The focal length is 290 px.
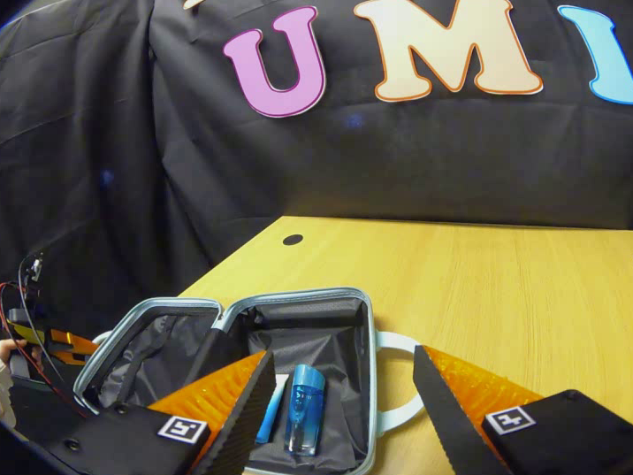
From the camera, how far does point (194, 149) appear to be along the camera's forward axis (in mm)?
932

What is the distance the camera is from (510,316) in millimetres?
358

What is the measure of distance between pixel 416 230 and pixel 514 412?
2.101ft

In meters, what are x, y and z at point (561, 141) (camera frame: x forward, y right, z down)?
(0.410, 0.521, -0.237)

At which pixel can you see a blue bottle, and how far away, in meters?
(305, 407), 0.277 meters

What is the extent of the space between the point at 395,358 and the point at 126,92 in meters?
1.256

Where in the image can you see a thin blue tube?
(270, 409)

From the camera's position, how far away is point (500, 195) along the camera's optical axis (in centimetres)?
55.4

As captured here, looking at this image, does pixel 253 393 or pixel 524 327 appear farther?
pixel 524 327

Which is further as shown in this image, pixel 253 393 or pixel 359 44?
pixel 359 44

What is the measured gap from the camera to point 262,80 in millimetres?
669

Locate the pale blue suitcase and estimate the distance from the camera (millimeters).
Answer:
(353, 368), 338 millimeters

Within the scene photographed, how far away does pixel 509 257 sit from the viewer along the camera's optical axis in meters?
0.481

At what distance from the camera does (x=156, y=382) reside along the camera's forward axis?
0.294 meters

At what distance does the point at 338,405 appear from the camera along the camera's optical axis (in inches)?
11.47

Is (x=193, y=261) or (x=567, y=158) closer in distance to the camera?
(x=567, y=158)

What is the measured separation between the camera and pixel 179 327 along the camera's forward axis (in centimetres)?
39.5

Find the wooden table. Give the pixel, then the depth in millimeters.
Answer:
(535,297), 370 millimeters

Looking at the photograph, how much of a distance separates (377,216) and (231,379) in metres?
0.682

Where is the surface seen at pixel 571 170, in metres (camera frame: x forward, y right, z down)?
(0.428, 0.561, -0.170)

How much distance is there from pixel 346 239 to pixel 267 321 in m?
0.346
